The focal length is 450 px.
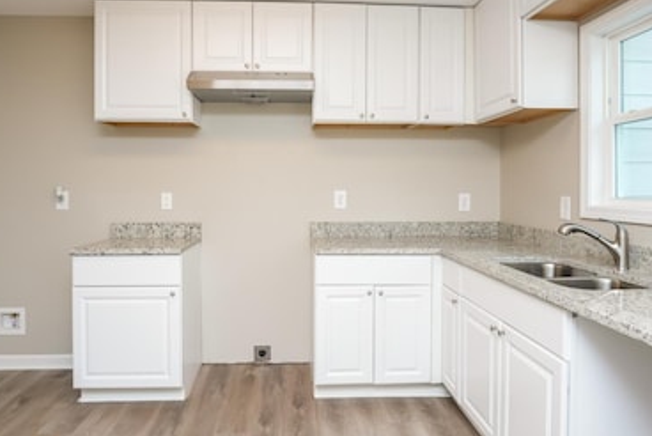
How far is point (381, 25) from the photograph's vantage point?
2.70 meters

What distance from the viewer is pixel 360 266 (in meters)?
2.58

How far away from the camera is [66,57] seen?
9.52 feet

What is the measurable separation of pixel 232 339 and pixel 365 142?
63.7 inches

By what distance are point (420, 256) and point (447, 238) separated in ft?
1.87

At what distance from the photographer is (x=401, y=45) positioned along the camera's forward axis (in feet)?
8.93

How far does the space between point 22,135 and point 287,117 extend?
1774mm

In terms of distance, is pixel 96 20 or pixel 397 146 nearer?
pixel 96 20

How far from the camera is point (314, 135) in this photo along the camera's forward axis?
3034 millimetres

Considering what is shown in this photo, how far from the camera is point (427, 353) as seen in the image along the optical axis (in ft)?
8.61

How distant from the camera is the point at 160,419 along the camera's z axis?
2.41 metres

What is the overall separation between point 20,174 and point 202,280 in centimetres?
140

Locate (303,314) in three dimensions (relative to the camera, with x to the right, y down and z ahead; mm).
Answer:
(-159, 648, 3128)

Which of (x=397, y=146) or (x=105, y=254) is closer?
(x=105, y=254)

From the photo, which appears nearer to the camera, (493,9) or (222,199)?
(493,9)

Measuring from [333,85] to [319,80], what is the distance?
0.09 meters

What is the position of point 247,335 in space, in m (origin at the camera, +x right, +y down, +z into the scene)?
(-0.54, 0.79, 3.11)

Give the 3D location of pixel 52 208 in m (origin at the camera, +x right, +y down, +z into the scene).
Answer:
(-1.84, -0.07, 2.97)

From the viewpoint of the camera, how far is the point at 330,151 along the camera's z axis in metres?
3.06

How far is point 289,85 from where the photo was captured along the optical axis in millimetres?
2536

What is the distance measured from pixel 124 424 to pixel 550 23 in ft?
9.77
